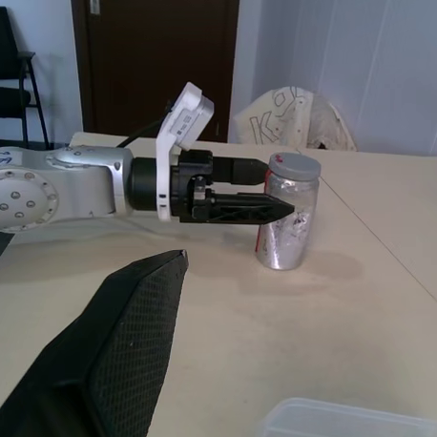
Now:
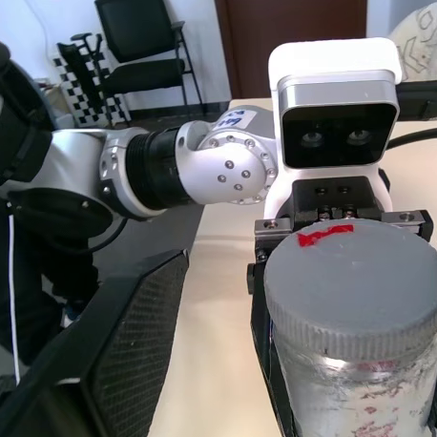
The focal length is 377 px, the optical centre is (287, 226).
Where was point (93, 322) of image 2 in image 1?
on the gripper
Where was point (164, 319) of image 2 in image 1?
on the gripper
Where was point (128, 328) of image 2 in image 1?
on the gripper
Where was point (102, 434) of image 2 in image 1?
on the gripper
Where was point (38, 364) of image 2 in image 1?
on the gripper
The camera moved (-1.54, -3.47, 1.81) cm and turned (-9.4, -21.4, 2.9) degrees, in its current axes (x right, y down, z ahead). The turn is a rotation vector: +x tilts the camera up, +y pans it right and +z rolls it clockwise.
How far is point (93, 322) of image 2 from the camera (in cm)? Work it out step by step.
In image 1: it moves with the camera, so can't triangulate
Estimated depth ≈ 6.2 cm
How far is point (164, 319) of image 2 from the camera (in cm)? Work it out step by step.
In image 1: it moves with the camera, so can't triangulate
Estimated depth ≈ 8.3 cm
